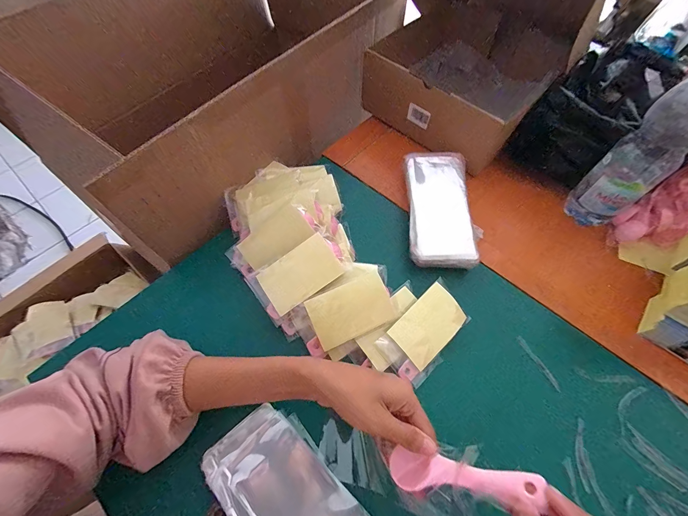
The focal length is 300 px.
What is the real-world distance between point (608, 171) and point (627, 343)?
0.708 feet

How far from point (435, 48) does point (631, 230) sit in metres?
0.459

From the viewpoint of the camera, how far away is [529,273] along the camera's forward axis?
41.9cm

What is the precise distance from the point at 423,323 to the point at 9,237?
5.721 feet

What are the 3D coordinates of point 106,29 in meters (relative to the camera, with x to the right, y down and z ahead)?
(-0.409, -0.395, 0.518)

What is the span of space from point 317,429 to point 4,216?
1.742m

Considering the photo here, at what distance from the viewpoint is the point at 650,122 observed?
32.9cm

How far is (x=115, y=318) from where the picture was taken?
1.236ft

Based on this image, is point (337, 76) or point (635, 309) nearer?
point (635, 309)

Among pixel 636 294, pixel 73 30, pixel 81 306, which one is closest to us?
pixel 636 294

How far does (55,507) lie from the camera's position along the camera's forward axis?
0.238m

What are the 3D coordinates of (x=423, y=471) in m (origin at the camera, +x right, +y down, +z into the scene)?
(0.064, 0.172, 0.243)

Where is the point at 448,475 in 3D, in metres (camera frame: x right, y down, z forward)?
(0.080, 0.168, 0.232)

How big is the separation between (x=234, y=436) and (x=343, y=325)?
15.6cm

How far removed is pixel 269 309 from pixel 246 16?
2.438ft

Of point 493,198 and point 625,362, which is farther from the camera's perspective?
point 493,198

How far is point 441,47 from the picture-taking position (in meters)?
0.578

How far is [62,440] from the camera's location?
0.216 metres

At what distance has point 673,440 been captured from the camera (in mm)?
324

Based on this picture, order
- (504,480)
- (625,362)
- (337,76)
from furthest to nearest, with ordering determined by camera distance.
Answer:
(337,76), (625,362), (504,480)

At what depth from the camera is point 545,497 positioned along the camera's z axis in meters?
0.202

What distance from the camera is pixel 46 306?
661mm

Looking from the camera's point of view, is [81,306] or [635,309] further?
[81,306]
